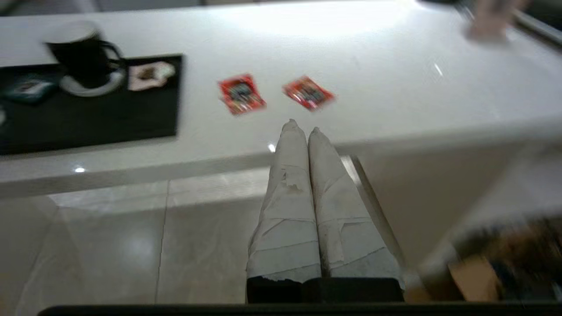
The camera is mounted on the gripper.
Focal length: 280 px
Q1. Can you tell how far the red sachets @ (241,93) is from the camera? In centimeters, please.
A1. 52.2

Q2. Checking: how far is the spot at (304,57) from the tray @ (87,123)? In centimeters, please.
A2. 44.2

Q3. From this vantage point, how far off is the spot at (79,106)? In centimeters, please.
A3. 49.8

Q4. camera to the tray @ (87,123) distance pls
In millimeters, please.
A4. 471

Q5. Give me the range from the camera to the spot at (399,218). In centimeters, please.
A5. 119.7

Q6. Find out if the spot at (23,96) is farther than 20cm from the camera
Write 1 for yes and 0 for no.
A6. 1

